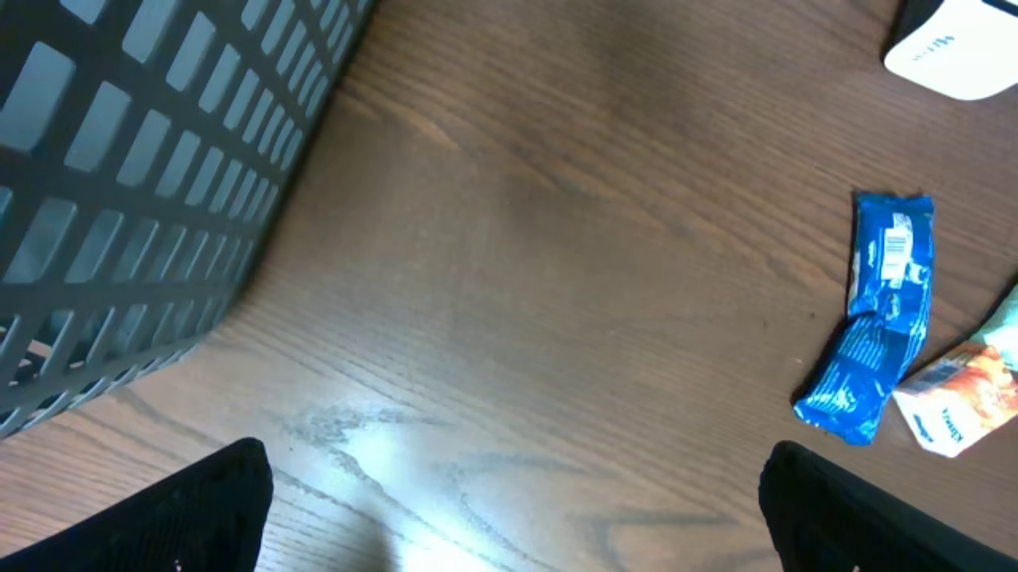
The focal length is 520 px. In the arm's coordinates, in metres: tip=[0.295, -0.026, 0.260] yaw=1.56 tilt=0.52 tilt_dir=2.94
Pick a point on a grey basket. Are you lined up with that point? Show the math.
Grey basket: pixel (164, 92)
Where the gripper would land: (468, 353)
Offset right in the picture: about -0.110 m
Offset up in the picture: about 0.104 m
Picture right, in the arm's axes = (cos(yaw), sin(yaw)) = (cos(1.56), sin(1.56)) = (0.011, 1.000)
Picture up, in the arm's axes = (-sin(yaw), cos(yaw)) = (-1.000, 0.011)
Move = offset right * picture right + offset up * picture up = -0.110 * (0.011, 1.000) + 0.104 * (-1.000, 0.011) = (-0.105, -0.109) m
New position = tip + move = (0.295, -0.026) + (-0.105, -0.109) = (0.190, -0.135) m
Length of the move = sqrt((-0.105)^2 + (-0.109)^2) = 0.151 m
Lined up (within 0.02 m)? 0.151 >= 0.02, so no
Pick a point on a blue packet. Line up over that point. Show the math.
Blue packet: pixel (882, 340)
Where the gripper would land: (468, 353)
Offset right in the picture: about 0.297 m
Offset up in the picture: about 0.010 m
Picture right, in the arm's axes = (cos(yaw), sin(yaw)) = (cos(1.56), sin(1.56)) = (0.011, 1.000)
Picture up, in the arm's axes = (-sin(yaw), cos(yaw)) = (-1.000, 0.011)
Move = offset right * picture right + offset up * picture up = 0.297 * (0.011, 1.000) + 0.010 * (-1.000, 0.011) = (-0.007, 0.297) m
New position = tip + move = (0.295, -0.026) + (-0.007, 0.297) = (0.288, 0.271) m
Length of the move = sqrt((-0.007)^2 + 0.297^2) = 0.297 m
Lined up already (within 0.02 m)? 0.297 >= 0.02, so no
